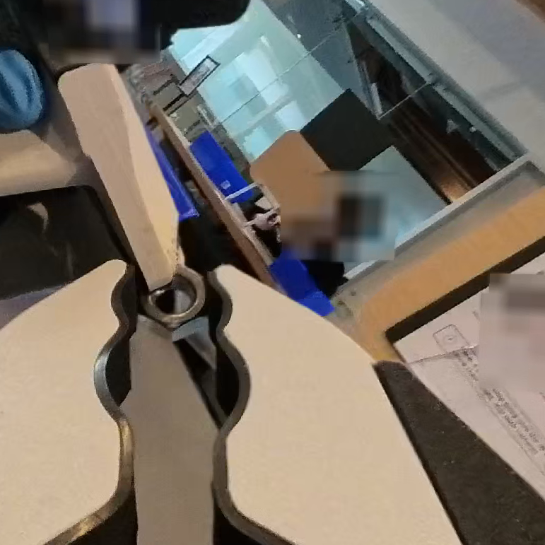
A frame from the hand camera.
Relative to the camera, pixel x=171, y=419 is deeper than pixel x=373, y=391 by 32.6 centimeters.
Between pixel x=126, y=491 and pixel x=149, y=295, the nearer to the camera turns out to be pixel x=126, y=491.
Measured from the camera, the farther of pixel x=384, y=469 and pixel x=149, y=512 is pixel x=149, y=512.
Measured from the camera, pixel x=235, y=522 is 6.7 centimeters away.
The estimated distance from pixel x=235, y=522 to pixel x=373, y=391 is 3.3 centimeters.
